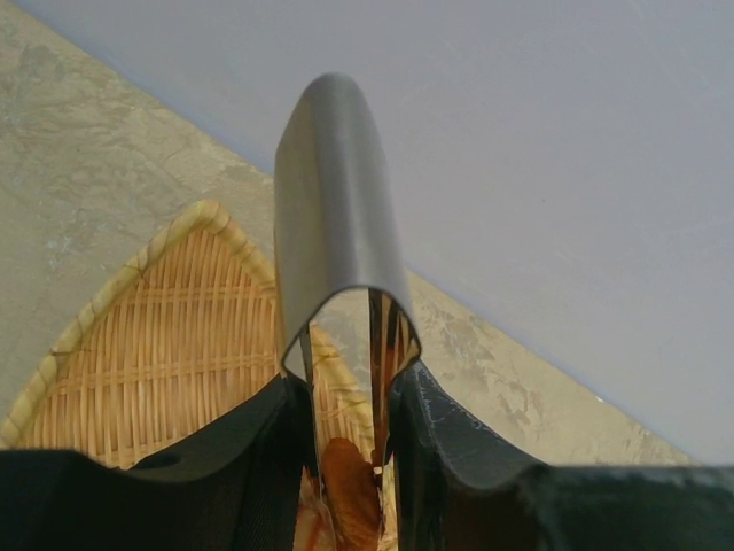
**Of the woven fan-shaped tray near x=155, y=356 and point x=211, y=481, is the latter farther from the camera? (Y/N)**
N

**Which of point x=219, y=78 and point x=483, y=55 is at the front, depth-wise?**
point x=483, y=55

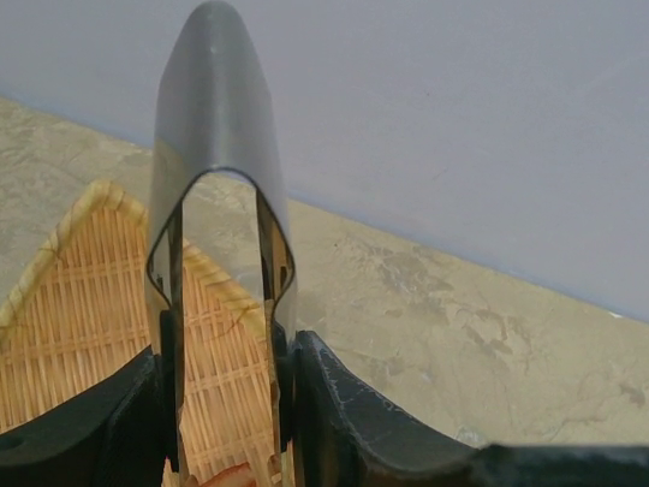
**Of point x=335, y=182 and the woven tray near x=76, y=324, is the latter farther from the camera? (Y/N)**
N

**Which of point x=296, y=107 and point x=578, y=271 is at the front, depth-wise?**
point x=296, y=107

